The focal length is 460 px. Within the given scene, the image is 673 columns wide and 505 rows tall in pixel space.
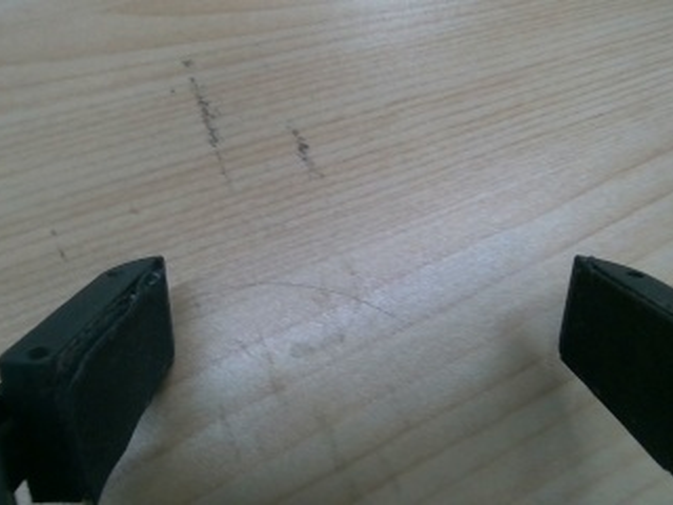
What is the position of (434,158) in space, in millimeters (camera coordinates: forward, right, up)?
(122, 26, 25)

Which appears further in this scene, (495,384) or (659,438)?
(495,384)

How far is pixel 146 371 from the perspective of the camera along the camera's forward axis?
0.254ft

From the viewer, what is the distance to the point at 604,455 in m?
0.100

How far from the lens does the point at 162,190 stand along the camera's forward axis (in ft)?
0.369

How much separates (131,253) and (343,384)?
0.191ft

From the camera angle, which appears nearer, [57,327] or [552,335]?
[57,327]

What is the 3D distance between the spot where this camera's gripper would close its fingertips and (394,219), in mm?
18

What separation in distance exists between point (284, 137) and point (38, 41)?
0.252 ft

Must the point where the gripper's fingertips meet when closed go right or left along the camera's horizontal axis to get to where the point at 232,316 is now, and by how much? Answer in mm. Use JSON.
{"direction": "left", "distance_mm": 29}

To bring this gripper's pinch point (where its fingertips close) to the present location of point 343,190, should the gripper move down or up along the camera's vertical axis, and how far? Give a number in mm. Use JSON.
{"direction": "up", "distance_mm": 23}

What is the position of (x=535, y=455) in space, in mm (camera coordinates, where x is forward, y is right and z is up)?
(98, 42, -43)

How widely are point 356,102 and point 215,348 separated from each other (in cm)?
7.5

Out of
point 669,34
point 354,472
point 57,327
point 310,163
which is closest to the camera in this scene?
point 57,327

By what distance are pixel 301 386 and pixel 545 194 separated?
0.260ft

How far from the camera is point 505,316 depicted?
108 mm

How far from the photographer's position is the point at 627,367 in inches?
3.01

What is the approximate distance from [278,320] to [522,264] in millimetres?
61

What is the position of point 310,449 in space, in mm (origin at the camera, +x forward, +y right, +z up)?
(95, -6, -41)

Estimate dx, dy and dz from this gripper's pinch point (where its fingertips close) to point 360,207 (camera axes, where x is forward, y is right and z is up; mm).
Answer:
(2, 1, 19)

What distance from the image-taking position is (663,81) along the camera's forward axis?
13.8cm

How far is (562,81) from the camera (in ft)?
0.444

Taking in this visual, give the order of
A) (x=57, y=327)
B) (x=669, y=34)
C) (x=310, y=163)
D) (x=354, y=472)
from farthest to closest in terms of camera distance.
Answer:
1. (x=669, y=34)
2. (x=310, y=163)
3. (x=354, y=472)
4. (x=57, y=327)

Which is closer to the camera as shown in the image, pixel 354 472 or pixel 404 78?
pixel 354 472

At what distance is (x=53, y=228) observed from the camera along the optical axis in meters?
0.107

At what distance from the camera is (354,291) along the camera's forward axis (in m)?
0.108

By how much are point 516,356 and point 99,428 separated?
0.281 feet
